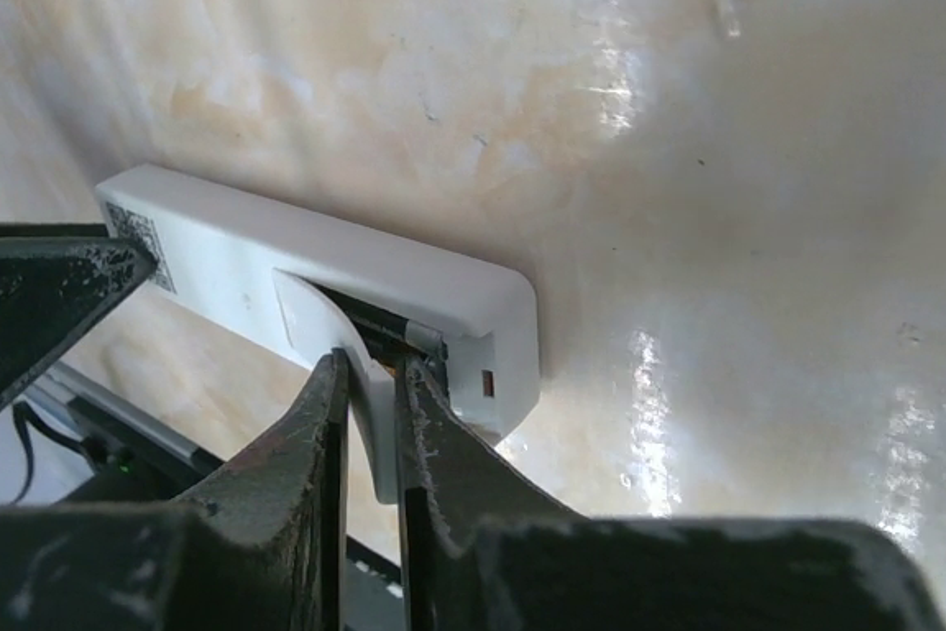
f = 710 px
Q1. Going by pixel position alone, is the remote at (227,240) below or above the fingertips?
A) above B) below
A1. A)

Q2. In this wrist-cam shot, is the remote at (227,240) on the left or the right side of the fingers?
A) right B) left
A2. B)

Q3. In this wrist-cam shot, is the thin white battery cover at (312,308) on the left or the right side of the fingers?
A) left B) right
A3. A)

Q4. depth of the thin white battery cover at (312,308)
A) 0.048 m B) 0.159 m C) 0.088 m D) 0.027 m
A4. B)

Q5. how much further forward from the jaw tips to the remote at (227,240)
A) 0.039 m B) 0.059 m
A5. A)

